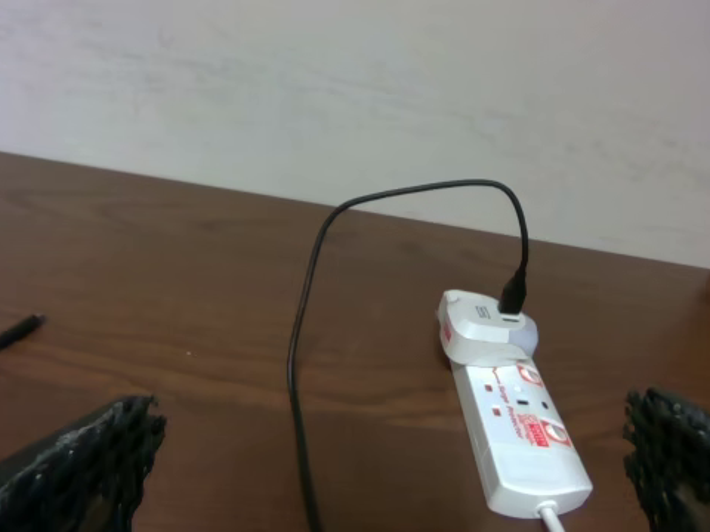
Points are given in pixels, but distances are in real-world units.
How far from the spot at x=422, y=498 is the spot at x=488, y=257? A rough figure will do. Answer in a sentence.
I get 353 mm.
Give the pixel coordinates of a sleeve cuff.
I can't tell, because I don't see any sleeve cuff.
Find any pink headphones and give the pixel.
The camera can't see the pink headphones from here.
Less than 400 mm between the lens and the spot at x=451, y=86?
no
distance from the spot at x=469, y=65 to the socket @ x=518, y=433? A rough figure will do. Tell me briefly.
Just about 414 mm.
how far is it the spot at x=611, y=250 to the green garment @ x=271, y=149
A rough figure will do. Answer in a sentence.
This photo doesn't show any green garment.
